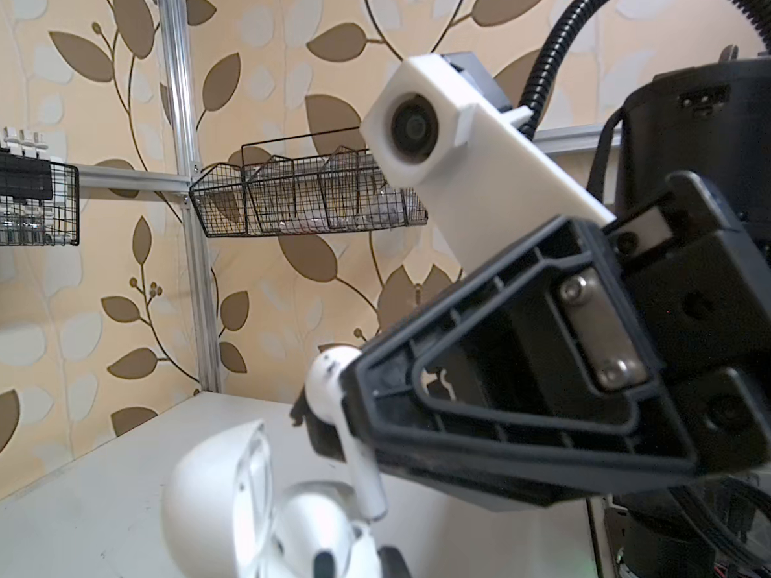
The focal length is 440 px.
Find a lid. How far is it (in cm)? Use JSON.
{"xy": [218, 489], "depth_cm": 7.6}
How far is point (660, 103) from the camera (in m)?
0.19
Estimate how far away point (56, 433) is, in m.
0.67
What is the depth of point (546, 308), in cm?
11.9
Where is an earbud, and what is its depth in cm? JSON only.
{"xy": [322, 388], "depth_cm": 9.0}
